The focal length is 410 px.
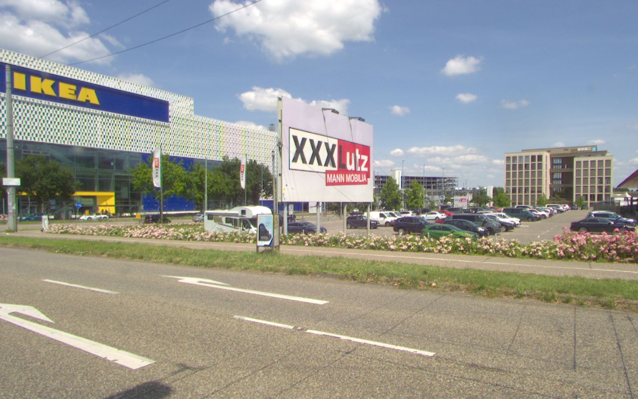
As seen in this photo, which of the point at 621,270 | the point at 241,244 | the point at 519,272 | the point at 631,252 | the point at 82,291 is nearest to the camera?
the point at 82,291

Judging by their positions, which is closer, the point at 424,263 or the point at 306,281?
the point at 306,281

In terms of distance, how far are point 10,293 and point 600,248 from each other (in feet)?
44.7

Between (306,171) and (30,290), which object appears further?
(306,171)

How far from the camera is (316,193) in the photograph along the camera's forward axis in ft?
62.4

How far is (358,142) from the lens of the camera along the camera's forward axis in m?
22.1

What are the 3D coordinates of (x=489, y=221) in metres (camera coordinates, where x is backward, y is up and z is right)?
(-37.66, -1.95, 15.87)

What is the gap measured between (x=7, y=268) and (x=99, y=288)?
471cm

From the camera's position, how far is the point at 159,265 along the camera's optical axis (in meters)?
11.7

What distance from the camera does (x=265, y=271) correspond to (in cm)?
1014

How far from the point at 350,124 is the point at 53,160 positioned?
75140 mm

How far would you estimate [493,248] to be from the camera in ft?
40.4

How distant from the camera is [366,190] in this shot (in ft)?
74.9

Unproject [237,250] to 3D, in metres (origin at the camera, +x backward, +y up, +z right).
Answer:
(-13.76, -1.63, -2.71)

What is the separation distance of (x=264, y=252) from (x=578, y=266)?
817 centimetres

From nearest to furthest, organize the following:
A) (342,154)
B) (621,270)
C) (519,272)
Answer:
(519,272), (621,270), (342,154)

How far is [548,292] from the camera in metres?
6.81

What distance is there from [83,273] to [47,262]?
3137 mm

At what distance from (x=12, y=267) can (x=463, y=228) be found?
3076 centimetres

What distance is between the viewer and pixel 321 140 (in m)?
19.4

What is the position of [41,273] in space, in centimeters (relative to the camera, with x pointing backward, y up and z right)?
(-1020, -174, -680)

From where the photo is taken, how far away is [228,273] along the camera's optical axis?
399 inches

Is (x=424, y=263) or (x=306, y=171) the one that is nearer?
(x=424, y=263)
